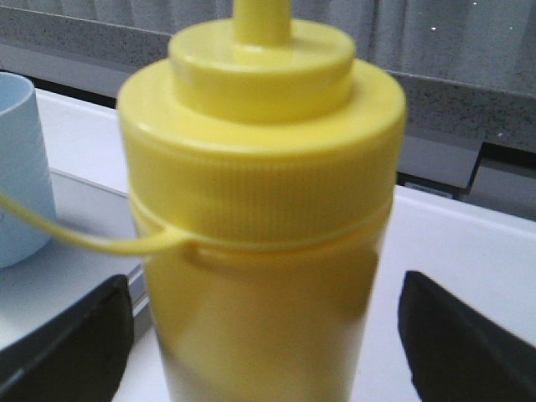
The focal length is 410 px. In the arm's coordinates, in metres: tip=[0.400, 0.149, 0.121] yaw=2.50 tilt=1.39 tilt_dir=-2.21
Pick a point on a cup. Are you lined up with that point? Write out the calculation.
Cup: at (25, 175)
Going straight down, the gripper lands at: (275, 304)
Offset right in the image ~ -0.117 m
Offset up in the image ~ 0.088 m
Image right, in the arm's axes = (cos(yaw), sin(yaw)) = (cos(2.50), sin(2.50)) = (-0.801, 0.598)
Image up, in the arm's axes = (-sin(yaw), cos(yaw)) = (-0.598, -0.801)
Move = offset right * image right + offset up * image up = -0.117 * (-0.801, 0.598) + 0.088 * (-0.598, -0.801) = (0.041, -0.140) m
Goal = tip + move = (0.400, 0.149) + (0.041, -0.140) = (0.441, 0.009) m
Length of the move = sqrt(0.041**2 + (-0.140)**2) = 0.146 m
Lined up (within 0.02 m)? 0.146 >= 0.02, so no
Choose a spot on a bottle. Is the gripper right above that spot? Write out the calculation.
Bottle: at (263, 134)
Going straight down, the gripper lands at: (275, 304)
Offset right in the image ~ -0.003 m
Offset up in the image ~ -0.019 m (measured parallel to the ground, though from here the point appears above the landing spot)
Image right, in the arm's axes = (cos(yaw), sin(yaw)) = (cos(2.50), sin(2.50)) = (-0.801, 0.598)
Image up, in the arm's axes = (-sin(yaw), cos(yaw)) = (-0.598, -0.801)
Move = offset right * image right + offset up * image up = -0.003 * (-0.801, 0.598) + (-0.019) * (-0.598, -0.801) = (0.014, 0.013) m
Goal = tip + move = (0.400, 0.149) + (0.014, 0.013) = (0.414, 0.162) m
Length of the move = sqrt(0.014**2 + 0.013**2) = 0.019 m
Lined up (within 0.02 m)? 0.019 < 0.02, so yes
